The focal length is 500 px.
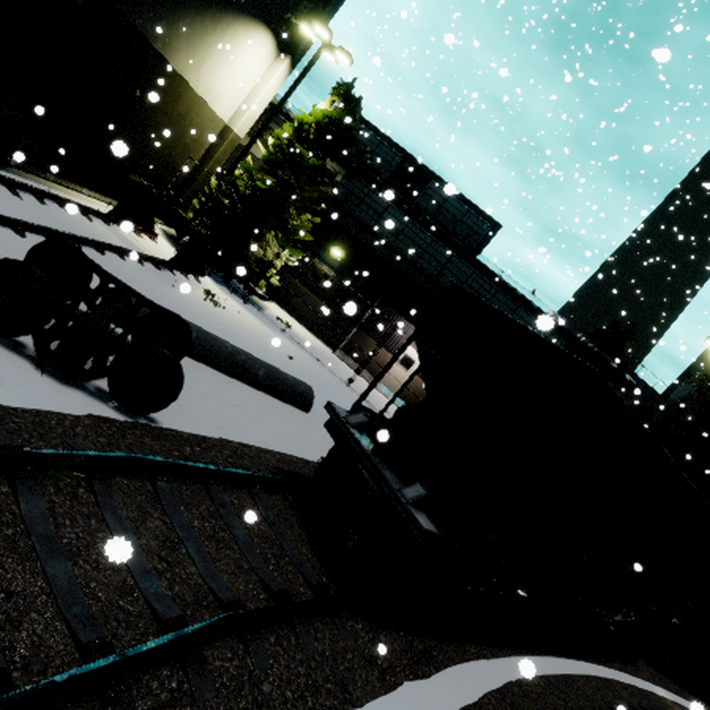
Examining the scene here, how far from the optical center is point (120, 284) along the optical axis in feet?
28.6

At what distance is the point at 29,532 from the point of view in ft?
14.0

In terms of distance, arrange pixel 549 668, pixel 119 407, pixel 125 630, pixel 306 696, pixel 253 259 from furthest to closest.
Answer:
pixel 253 259 > pixel 549 668 > pixel 119 407 > pixel 306 696 > pixel 125 630

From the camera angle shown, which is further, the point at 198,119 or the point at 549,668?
the point at 198,119

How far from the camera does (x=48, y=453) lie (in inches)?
188

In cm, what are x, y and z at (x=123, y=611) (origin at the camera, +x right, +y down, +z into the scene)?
(-194, 213, 430)

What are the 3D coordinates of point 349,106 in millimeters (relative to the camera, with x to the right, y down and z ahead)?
(-256, -10286, 20338)

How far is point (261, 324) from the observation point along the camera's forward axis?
18.4 meters

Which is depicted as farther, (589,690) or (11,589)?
(589,690)

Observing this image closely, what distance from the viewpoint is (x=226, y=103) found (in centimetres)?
1994

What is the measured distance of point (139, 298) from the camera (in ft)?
29.1

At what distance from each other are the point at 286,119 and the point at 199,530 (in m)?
22.8

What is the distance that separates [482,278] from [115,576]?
2175 cm

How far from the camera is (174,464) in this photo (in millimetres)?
6164

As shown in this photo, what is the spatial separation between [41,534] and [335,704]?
3.32m

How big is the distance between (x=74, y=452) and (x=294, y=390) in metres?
7.70

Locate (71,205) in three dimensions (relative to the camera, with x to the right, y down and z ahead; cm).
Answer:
(-364, -193, 632)

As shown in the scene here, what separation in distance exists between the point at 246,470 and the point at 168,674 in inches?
130

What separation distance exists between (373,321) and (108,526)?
2202 centimetres

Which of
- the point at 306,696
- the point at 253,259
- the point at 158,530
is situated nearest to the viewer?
the point at 306,696

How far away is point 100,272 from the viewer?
8555 mm

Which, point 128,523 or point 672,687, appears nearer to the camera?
point 128,523

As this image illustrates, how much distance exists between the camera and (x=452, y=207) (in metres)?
26.7
